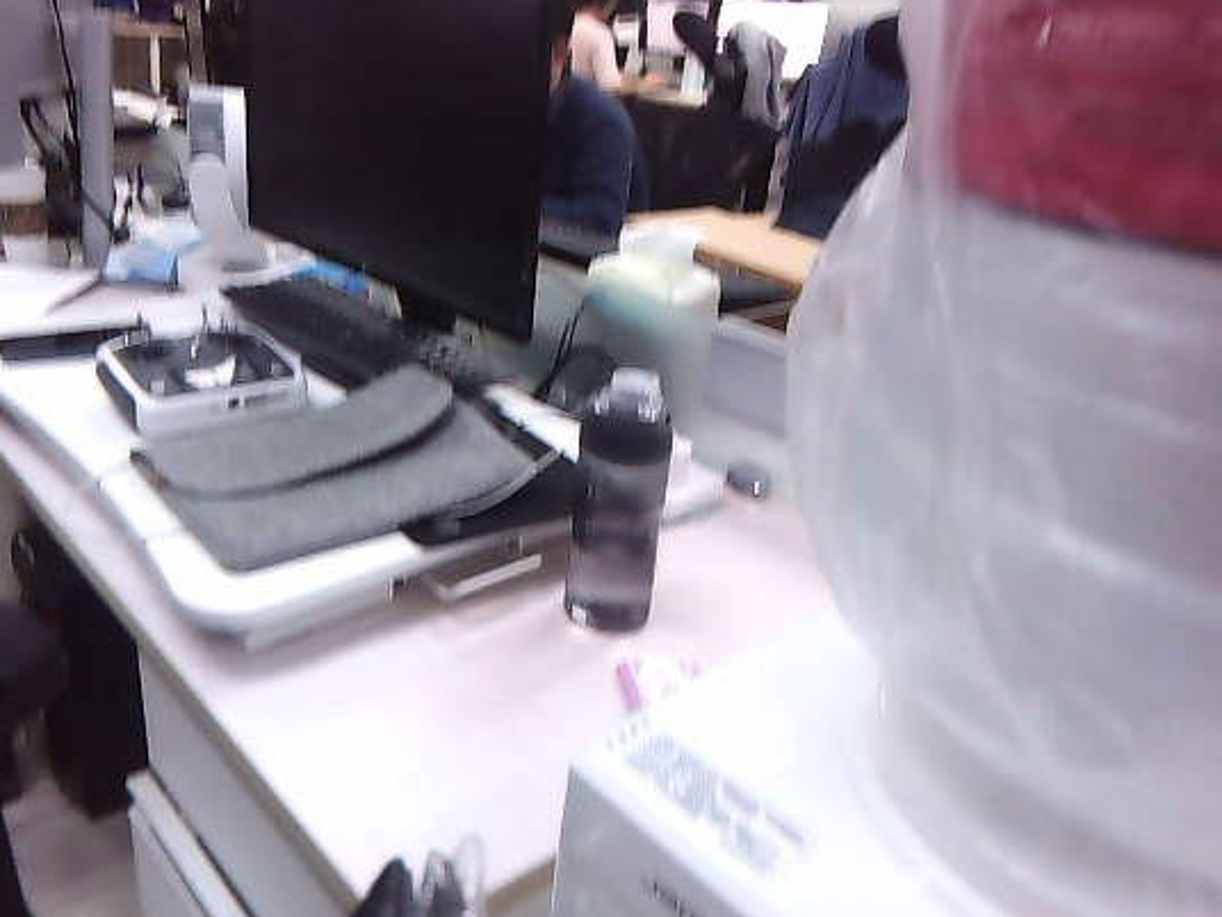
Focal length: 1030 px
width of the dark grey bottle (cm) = 6.7
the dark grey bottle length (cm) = 20.7
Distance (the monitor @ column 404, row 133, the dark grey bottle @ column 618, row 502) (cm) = 50.3
